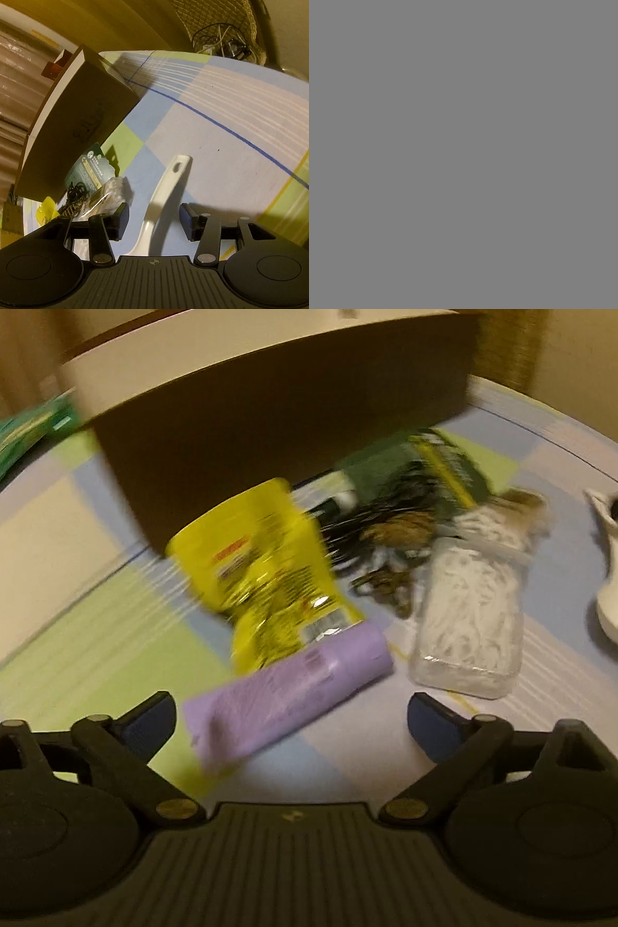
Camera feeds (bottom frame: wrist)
How wide is the purple tube @ <290, 688> where the fingers would close on it? A rough figure will do.
=> 3cm.
Of the two, the brown box @ <280, 424> and the purple tube @ <290, 688>, which one is farther back?
=> The brown box.
